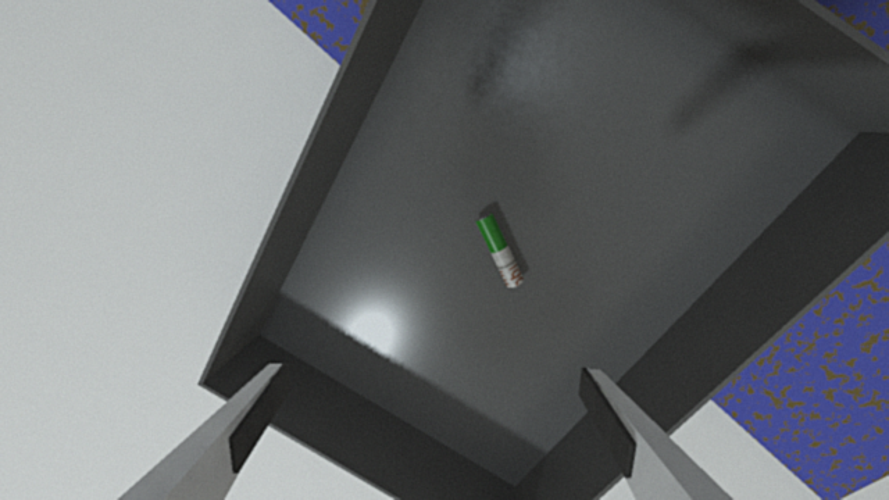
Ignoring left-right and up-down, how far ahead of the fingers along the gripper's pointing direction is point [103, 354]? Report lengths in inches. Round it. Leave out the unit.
7
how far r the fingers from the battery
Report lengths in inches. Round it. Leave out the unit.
4
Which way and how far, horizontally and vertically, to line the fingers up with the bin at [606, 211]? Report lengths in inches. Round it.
right 4 and up 2
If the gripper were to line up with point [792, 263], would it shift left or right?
right
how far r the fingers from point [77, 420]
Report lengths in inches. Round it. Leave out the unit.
15
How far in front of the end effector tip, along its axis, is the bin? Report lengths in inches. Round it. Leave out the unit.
4
